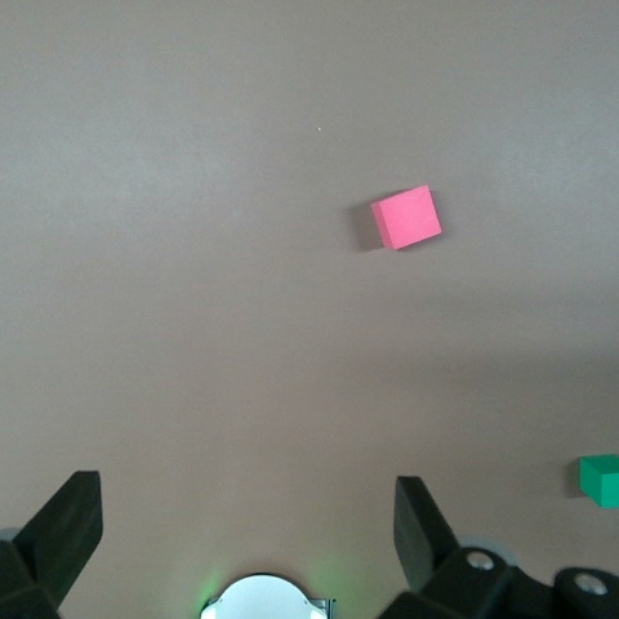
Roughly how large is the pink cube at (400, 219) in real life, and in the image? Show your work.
Real size ≈ 6.8 cm
Edge pixels: (379, 227), (435, 208)
Size in the image = √((435 − 379)² + (227 − 208)²) = 59 px
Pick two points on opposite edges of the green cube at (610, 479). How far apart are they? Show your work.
Real size ≈ 7.0 cm
Edge pixels: (610, 454), (610, 507)
Size in the image = 507 − 454 = 53 px
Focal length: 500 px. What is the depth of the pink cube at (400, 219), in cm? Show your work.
Depth = focal length × real size / size in the image = 500 × 6.8 / 59 = 57.6 cm
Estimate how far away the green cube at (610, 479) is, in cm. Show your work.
Depth = focal length × real size / size in the image = 500 × 7.0 / 53 = 66.0 cm
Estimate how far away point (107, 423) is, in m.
0.701
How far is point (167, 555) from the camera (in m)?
0.736
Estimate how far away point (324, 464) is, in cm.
70.4
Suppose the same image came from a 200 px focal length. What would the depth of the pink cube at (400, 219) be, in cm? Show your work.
Depth = focal length × real size / size in the image = 200 × 6.8 / 59 = 23.1 cm
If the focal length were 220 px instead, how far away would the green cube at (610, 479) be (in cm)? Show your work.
Depth = focal length × real size / size in the image = 220 × 7.0 / 53 = 29.1 cm
